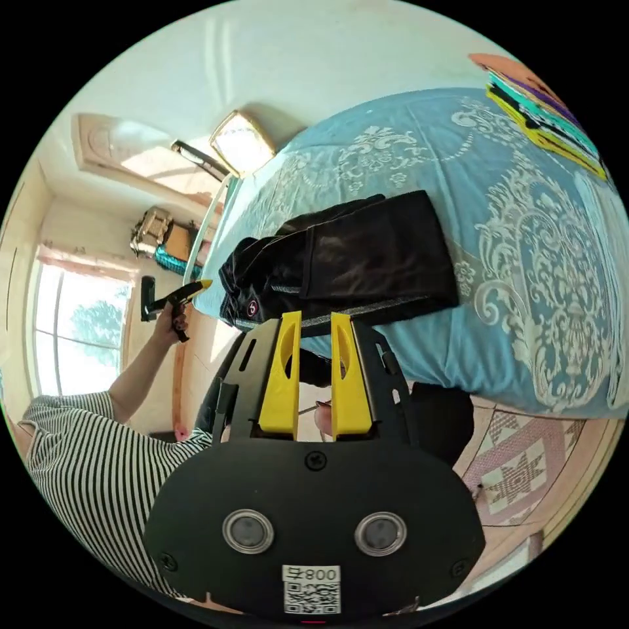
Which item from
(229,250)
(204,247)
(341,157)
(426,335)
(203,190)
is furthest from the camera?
(204,247)

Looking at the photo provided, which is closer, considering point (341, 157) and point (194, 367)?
point (341, 157)

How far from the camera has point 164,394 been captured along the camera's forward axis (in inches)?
105.38

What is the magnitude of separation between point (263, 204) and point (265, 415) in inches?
34.30

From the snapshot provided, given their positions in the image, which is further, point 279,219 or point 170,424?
point 170,424

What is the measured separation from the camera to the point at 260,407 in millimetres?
65

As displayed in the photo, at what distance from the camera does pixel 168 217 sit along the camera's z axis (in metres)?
1.68

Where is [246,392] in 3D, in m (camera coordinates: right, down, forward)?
(-0.029, 0.029, 0.069)

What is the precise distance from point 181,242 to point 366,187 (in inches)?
104.79

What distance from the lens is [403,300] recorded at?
280mm

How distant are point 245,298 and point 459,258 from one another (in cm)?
56.6

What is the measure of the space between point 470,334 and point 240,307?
1.954 ft

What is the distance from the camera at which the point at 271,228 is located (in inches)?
23.83

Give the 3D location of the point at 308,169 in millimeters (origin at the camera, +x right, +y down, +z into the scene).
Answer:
(-30, -574, 552)

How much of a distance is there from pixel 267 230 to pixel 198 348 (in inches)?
105.39

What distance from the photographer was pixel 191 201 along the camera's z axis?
1.62m

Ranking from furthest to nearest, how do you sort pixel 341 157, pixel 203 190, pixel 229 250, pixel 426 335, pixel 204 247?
pixel 204 247
pixel 203 190
pixel 229 250
pixel 341 157
pixel 426 335

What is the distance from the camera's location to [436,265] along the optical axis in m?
0.26

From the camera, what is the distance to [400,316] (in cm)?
28.6

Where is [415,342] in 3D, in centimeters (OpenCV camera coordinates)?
(15.5, 3.2, 26.5)

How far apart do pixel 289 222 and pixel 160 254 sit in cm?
252.9

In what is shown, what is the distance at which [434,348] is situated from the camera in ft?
0.81
